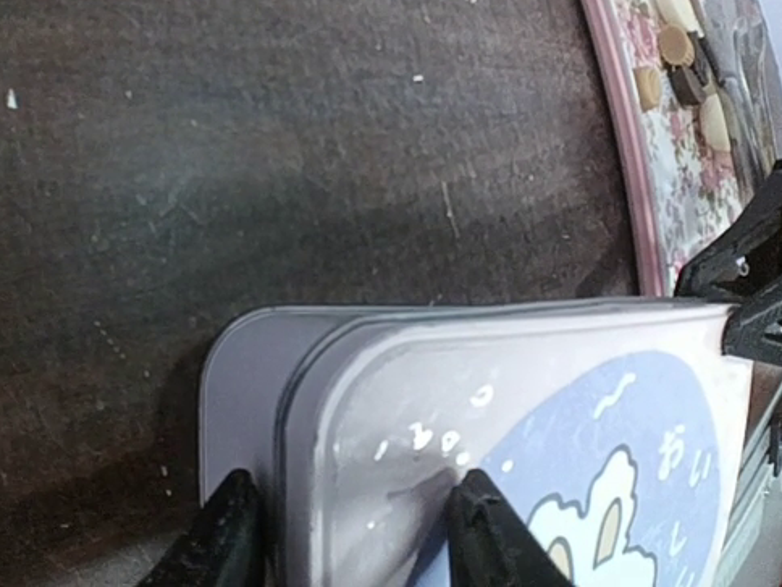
Input: Please say distance from gripper finger tip until the lid at (579, 401). Measure in metres.
Output: 0.054
Input: Is the fingertip distance to the pink floral tray at (682, 186) shorter than 0.5 m? Reply YES or NO.
Output: YES.
